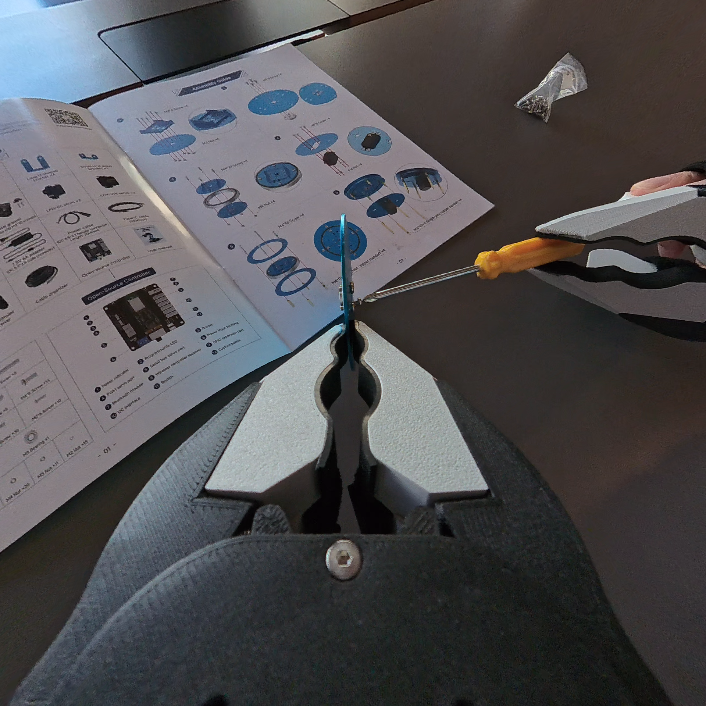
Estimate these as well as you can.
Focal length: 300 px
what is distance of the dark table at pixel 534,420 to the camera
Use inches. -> about 7.2 in
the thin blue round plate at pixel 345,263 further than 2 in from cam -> yes
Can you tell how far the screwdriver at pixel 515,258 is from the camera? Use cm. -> about 17.1 cm
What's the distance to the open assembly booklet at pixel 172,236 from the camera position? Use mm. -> about 201 mm
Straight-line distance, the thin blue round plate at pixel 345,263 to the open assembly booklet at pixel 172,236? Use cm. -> about 15.1 cm
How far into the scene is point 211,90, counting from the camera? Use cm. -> about 27.4 cm
